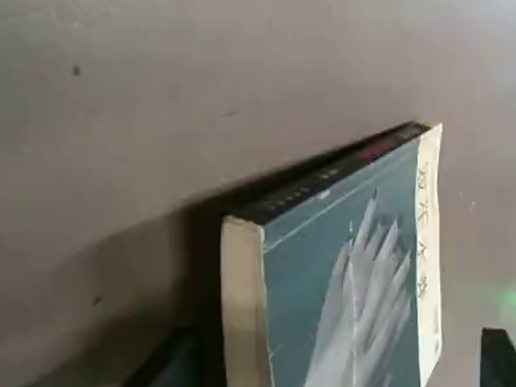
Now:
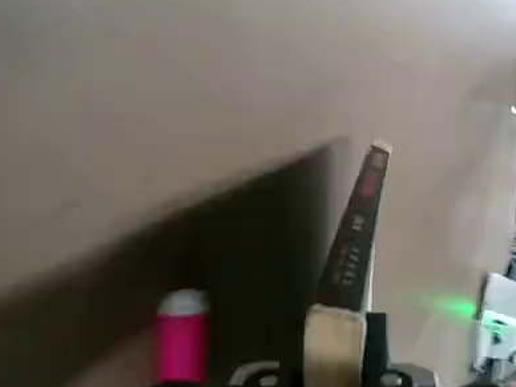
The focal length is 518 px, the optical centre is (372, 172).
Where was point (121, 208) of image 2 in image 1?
[265, 124]
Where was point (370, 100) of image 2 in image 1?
[449, 65]
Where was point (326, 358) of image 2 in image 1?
moved
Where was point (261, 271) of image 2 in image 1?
hidden
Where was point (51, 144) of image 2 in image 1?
[219, 58]
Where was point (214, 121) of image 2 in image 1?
[330, 61]
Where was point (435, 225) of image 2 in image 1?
[508, 203]
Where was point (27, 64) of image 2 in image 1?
out of view
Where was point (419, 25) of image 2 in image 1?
[489, 0]
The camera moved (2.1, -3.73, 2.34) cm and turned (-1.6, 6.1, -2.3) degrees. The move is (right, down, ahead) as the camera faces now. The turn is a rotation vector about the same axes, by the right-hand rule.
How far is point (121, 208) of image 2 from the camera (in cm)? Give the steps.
Same point in image 1: (265, 124)
Lens distortion: small
With the camera's turn undone = (265, 124) rotated by (1.6, -6.1, 2.3) degrees = (208, 102)
Parallax in y = 102 − 208 = -106 px
Pixels from centre = 102 − 172 = -70 px
Depth = (focal length × move down − pixels from centre × move ahead) ÷ parallax = (518 × (-3.73) − (-70) × 2.34) ÷ (-106) = (-1932.14 − (-163.8)) ÷ (-106) = -1768.34 ÷ (-106) = 16.7 cm
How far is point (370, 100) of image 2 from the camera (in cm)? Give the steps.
Same point in image 1: (449, 65)
Lens distortion: small
With the camera's turn undone = (449, 65) rotated by (1.6, -6.1, 2.3) degrees = (398, 53)
Parallax in y = 53 − 100 = -47 px
Pixels from centre = 53 − 172 = -119 px
Depth = (focal length × move down − pixels from centre × move ahead) ÷ parallax = (518 × (-3.73) − (-119) × 2.34) ÷ (-47) = (-1932.14 − (-278.46)) ÷ (-47) = -1653.68 ÷ (-47) = 35.2 cm
